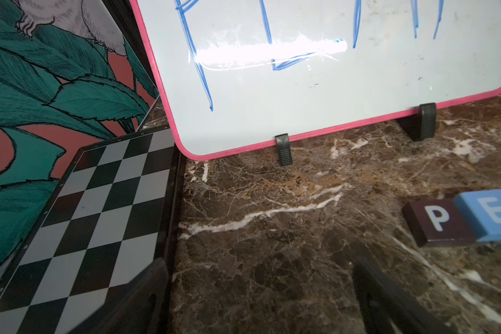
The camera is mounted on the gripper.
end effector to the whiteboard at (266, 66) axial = 5.4 inches
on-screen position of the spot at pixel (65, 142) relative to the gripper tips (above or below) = above
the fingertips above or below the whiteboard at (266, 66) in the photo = below
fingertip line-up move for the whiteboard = 0.3 inches to the right, 3.2 inches up
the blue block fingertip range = 6.7 inches
